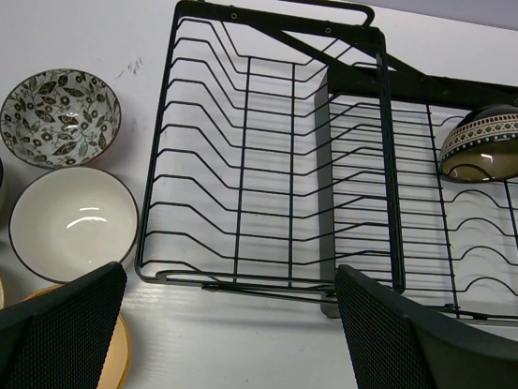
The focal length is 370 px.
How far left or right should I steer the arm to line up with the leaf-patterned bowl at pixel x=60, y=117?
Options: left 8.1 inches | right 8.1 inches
left 8.1 inches
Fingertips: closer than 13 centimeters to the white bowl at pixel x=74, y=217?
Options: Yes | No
No
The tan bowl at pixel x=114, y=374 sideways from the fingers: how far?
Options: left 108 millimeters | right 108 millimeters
left 108 millimeters
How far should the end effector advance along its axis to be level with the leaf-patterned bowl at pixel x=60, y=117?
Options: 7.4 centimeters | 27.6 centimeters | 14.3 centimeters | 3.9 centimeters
27.6 centimeters
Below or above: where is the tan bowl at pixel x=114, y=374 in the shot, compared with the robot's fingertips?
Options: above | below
below
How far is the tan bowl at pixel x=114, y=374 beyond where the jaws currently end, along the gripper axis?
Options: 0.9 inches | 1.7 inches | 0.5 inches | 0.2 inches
0.9 inches
